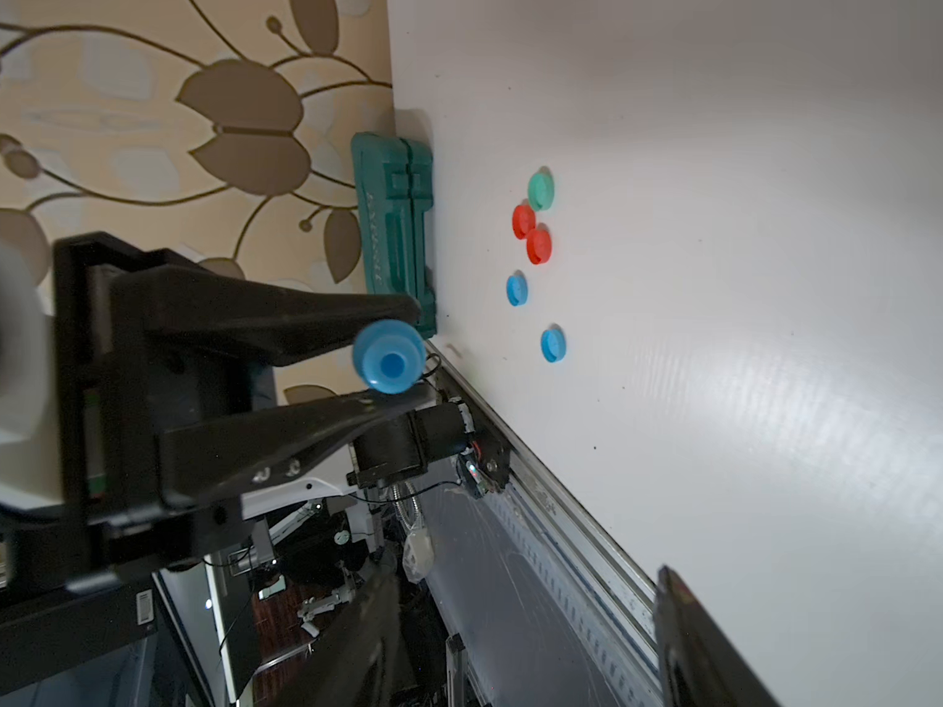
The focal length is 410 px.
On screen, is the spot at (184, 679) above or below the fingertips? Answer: In the camera image, the spot at (184, 679) is below the fingertips.
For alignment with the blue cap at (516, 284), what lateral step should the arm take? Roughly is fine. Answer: 1 centimetre to the left.
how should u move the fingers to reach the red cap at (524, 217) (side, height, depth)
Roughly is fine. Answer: 0 centimetres to the left; 4 centimetres up; 28 centimetres forward.
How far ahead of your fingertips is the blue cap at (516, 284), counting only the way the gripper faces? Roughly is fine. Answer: 29 centimetres.
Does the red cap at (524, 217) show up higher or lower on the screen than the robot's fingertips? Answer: In the 2D image, the red cap at (524, 217) appears higher than the robot's fingertips.
